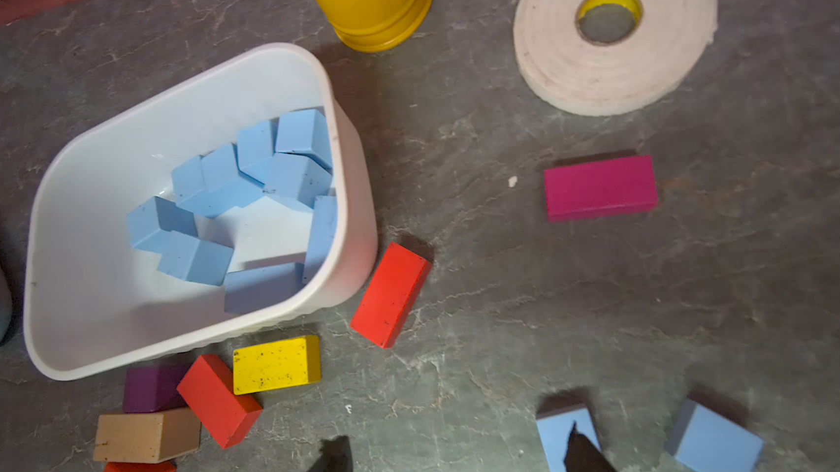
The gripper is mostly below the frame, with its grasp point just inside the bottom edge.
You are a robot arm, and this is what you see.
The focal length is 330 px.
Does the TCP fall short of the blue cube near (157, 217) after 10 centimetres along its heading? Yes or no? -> yes
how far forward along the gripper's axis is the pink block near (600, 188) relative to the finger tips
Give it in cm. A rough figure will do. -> 13
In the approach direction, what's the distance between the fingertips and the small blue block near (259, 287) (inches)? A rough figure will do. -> 6
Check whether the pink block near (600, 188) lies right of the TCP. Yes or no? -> yes
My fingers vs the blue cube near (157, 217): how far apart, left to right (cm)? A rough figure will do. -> left: 23
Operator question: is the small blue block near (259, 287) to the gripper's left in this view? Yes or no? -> yes
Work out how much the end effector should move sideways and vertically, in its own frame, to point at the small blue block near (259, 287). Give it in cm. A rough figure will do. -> left: 14, then down: 3
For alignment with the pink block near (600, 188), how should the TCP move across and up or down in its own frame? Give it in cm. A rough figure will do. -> right: 8, then up: 4
